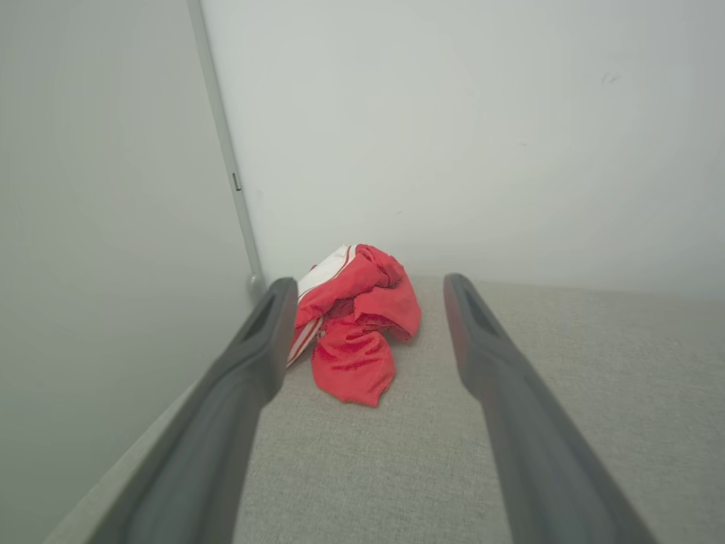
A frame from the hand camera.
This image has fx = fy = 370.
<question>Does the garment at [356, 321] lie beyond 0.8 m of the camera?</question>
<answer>Nope.</answer>
